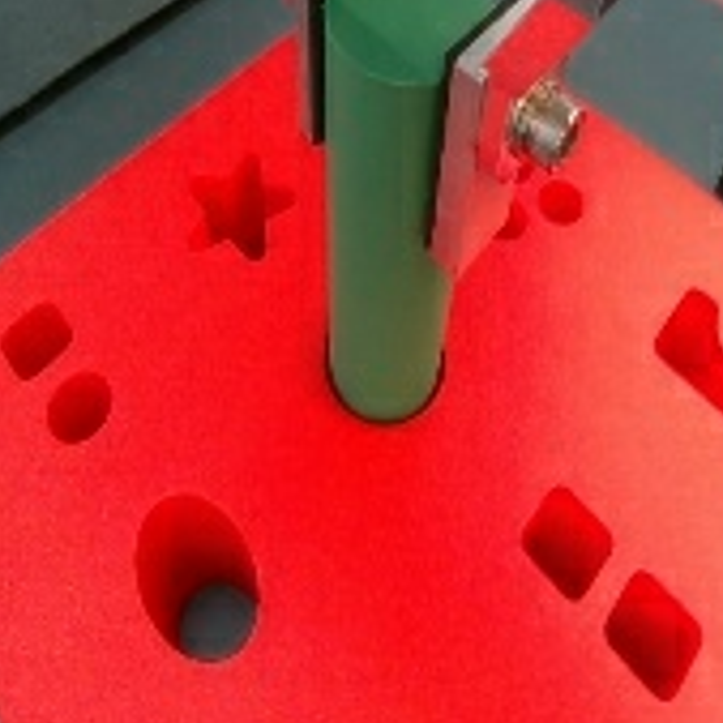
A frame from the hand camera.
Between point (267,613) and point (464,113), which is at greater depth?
Point (267,613).

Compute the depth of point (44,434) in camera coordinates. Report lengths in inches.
7.3 inches.

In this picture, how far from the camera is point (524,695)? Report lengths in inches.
6.2 inches.

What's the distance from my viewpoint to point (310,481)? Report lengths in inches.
7.1 inches.

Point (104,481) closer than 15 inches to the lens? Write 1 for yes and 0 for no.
1

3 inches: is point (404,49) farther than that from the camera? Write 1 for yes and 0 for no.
1

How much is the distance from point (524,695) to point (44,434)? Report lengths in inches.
5.3 inches.

